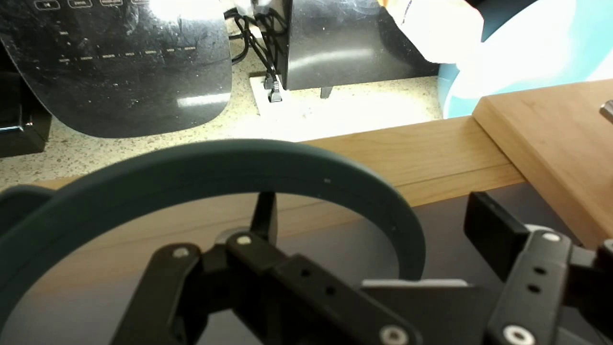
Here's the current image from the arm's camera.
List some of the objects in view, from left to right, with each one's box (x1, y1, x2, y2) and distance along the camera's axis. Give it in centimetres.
- black appliance: [0, 0, 231, 138]; 45.0 cm
- black appliance: [0, 47, 51, 157]; 44.0 cm
- black power cord: [224, 8, 287, 102]; 60.6 cm
- white power strip: [250, 76, 298, 117]; 66.7 cm
- black appliance: [268, 0, 438, 90]; 54.5 cm

